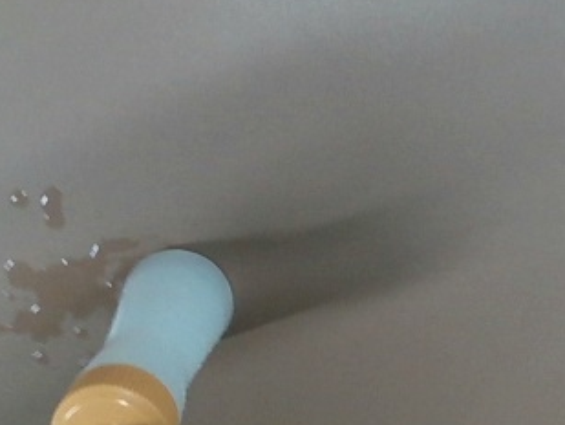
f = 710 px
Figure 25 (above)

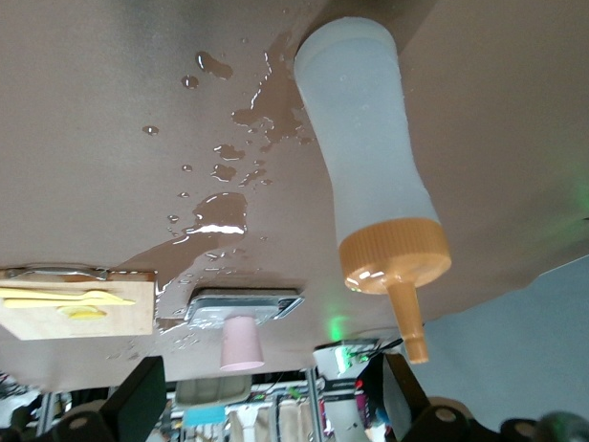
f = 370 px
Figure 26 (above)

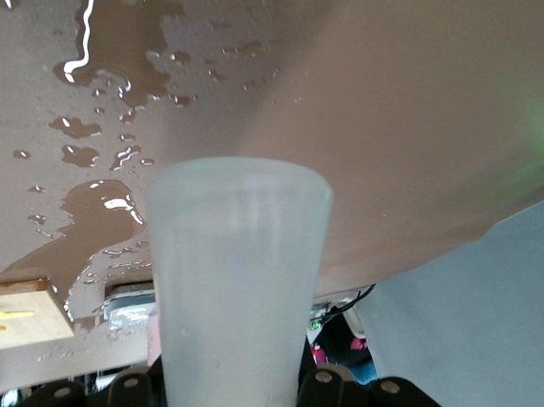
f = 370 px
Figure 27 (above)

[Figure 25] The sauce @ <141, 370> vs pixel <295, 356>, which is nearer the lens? The sauce @ <141, 370>
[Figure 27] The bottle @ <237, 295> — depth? Approx. 11.5 cm
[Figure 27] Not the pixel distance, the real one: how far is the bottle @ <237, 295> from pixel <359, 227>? Approx. 46.5 cm
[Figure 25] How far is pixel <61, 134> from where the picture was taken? Approx. 44.0 cm
